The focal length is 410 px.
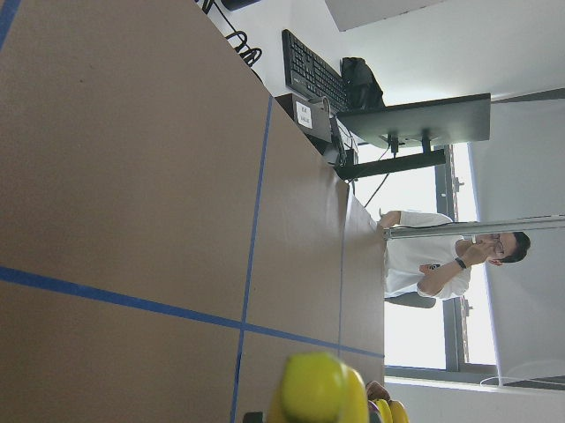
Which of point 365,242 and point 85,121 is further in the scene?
point 365,242

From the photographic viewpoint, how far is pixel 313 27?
122.8 cm

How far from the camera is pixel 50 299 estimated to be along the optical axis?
33.6 cm

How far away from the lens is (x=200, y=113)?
1.762 ft

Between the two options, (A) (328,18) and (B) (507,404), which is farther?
(B) (507,404)

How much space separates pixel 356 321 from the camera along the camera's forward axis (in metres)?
1.025

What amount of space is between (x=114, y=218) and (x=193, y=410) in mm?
245

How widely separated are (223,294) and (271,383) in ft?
0.628

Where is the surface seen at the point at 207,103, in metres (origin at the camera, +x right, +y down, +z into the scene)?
(-0.101, -0.148, 0.552)

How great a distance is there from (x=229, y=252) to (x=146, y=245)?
0.155 metres

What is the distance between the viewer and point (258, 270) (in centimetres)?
62.9

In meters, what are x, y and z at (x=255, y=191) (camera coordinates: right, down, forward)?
(-0.042, -0.034, 0.644)

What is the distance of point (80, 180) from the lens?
371 mm

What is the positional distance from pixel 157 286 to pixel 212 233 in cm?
11.6

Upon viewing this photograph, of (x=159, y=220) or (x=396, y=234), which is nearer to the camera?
(x=159, y=220)

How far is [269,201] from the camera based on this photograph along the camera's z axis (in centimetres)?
68.2

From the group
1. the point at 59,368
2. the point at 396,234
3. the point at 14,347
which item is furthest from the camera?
the point at 396,234

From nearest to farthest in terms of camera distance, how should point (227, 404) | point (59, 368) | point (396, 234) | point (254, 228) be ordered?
point (59, 368)
point (227, 404)
point (254, 228)
point (396, 234)

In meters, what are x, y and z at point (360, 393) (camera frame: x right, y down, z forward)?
(0.026, 0.061, 0.139)

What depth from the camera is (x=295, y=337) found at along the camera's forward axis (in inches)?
28.39

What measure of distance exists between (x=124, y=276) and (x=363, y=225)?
0.838m

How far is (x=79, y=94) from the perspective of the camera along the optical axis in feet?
1.238

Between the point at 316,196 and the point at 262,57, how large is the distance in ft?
1.105
